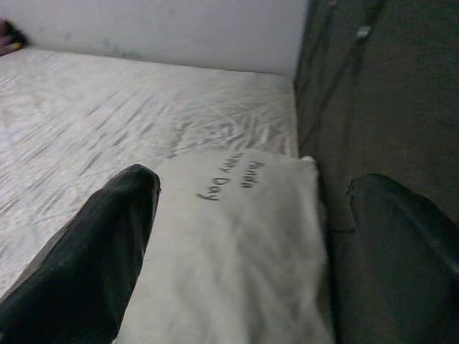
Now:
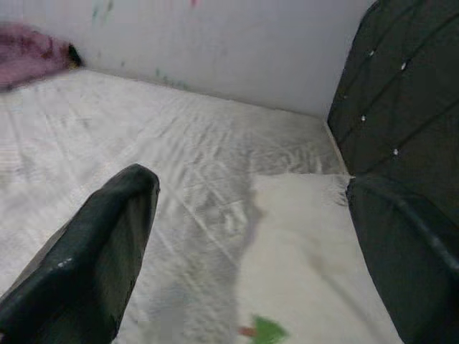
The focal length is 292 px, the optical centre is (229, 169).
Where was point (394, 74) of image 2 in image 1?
[330, 13]
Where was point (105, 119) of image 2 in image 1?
[29, 103]
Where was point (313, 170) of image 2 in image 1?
[254, 142]
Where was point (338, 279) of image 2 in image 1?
hidden
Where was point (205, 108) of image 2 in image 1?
[152, 78]
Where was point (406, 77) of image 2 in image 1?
[336, 14]
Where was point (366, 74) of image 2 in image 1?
[315, 18]
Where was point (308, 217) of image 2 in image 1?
hidden
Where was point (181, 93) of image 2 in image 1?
[132, 64]
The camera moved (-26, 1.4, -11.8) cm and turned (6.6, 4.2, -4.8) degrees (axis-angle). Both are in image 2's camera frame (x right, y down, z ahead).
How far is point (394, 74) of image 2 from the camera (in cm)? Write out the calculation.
Same point in image 1: (330, 13)
Lens distortion: small
With the camera's turn undone = (330, 13) rotated by (-6.6, -4.2, 4.8) degrees = (313, 64)
Shift in x = 313 − 394 = -81 px
Pixels from centre = 313 − 229 = 84 px
Depth = (focal length × move right − pixels from centre × move ahead) / shift = (292 × (-26) − 84 × (-11.8)) / (-81) = (-7592 − (-991.2)) / (-81) = -6600.8 / (-81) = 81.5 cm
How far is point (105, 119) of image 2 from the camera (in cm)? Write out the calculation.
Same point in image 1: (29, 103)
Lens distortion: small
With the camera's turn undone = (29, 103) rotated by (-6.6, -4.2, 4.8) degrees = (6, 117)
Shift in x = 6 − 105 = -99 px
Pixels from centre = 6 − 229 = -223 px
Depth = (focal length × move right − pixels from centre × move ahead) / shift = (292 × (-26) − (-223) × (-11.8)) / (-99) = (-7592 − 2631.4) / (-99) = -10223.4 / (-99) = 103.3 cm
